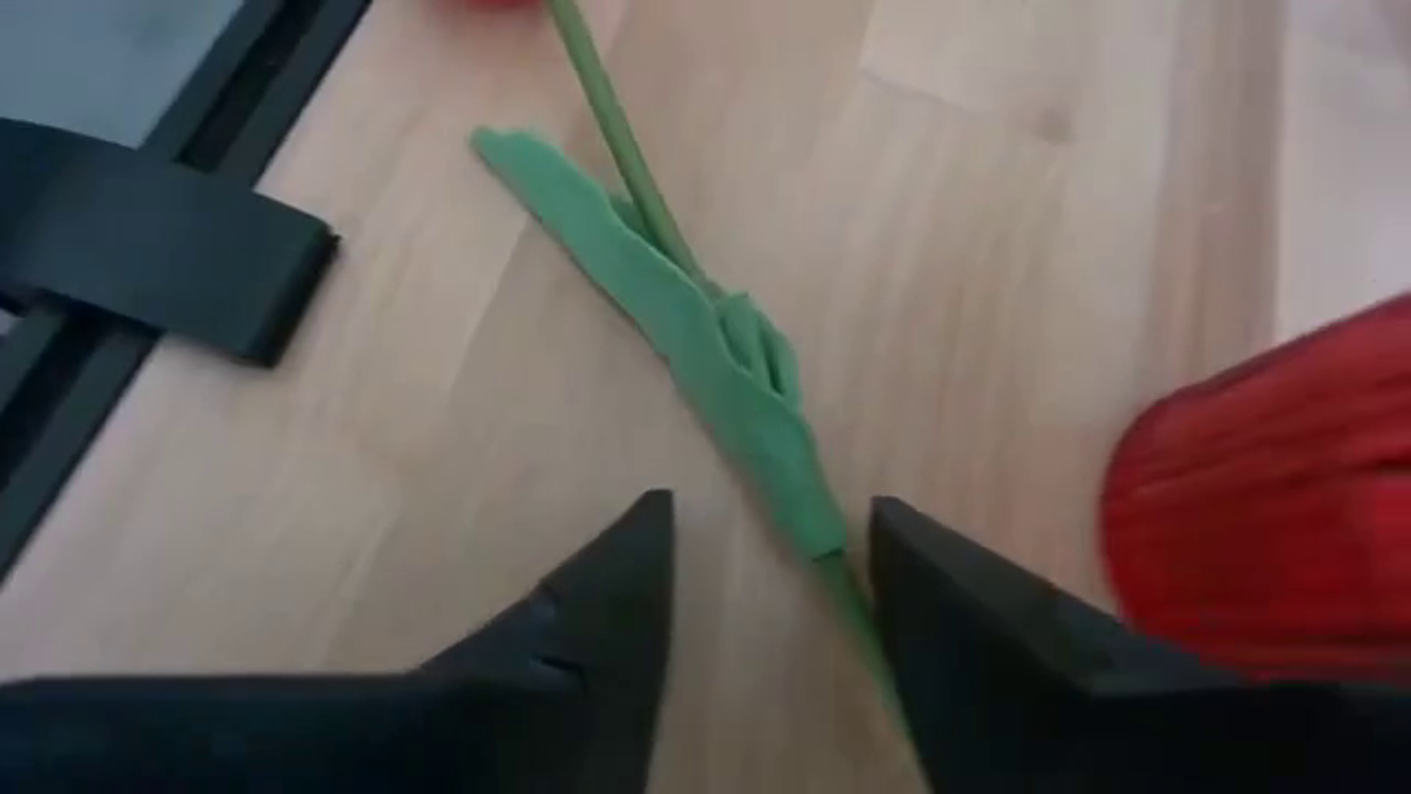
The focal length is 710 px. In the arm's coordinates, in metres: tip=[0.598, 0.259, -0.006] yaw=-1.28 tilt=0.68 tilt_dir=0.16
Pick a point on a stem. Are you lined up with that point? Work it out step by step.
Stem: pixel (827, 561)
Where the gripper would land if lowered straight down: (773, 521)
Gap right in the picture: about 0.004 m
Gap up in the picture: about -0.007 m
Picture right, in the arm's axes = (cos(yaw), sin(yaw)) = (cos(-1.28), sin(-1.28)) = (0.287, -0.958)
Picture up, in the arm's axes = (-sin(yaw), cos(yaw)) = (0.958, 0.287)
Move = gap right * picture right + gap up * picture up = 0.004 * (0.287, -0.958) + (-0.007) * (0.958, 0.287) = (-0.006, -0.006) m
Target = tip + move = (0.598, 0.259) + (-0.006, -0.006) = (0.592, 0.253) m
Length of the move = sqrt((-0.006)^2 + (-0.006)^2) = 0.008 m
Lined up (within 0.02 m)? 0.008 < 0.02, so yes
